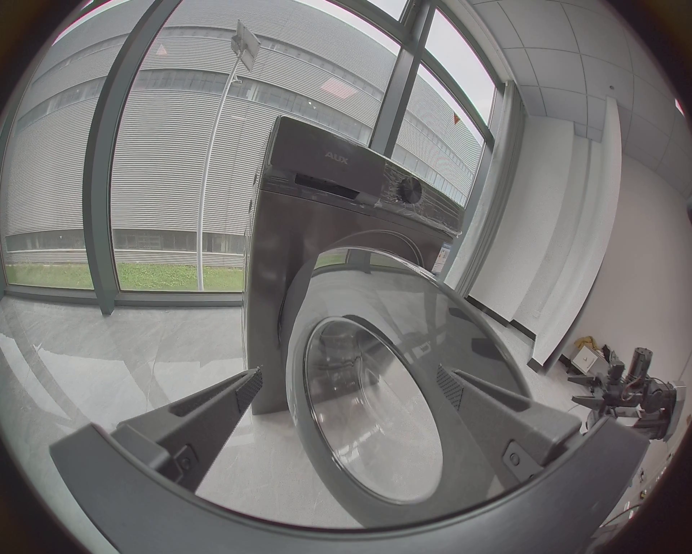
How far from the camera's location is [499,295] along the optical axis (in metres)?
2.018

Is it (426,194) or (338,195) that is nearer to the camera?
(338,195)

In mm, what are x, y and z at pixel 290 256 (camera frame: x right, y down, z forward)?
(-99, -35, 331)

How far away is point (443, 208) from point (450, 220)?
0.055 m

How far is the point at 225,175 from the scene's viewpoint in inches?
30.06

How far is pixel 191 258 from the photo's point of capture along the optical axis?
0.846 metres

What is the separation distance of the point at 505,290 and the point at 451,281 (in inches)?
34.29

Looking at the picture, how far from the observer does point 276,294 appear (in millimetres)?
353

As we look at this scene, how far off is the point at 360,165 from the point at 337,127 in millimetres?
889

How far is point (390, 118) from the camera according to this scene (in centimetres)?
89.3

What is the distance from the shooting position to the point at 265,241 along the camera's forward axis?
11.68 inches

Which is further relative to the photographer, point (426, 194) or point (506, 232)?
point (506, 232)

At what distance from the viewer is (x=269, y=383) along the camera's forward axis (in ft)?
1.536

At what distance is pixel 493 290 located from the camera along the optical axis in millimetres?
2071

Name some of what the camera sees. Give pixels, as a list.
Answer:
- door [375, 404]

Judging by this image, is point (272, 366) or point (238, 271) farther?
point (238, 271)

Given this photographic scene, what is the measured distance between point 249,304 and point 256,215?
17.0 cm

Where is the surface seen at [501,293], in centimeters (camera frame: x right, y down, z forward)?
(203.8, 22.4, 199.7)
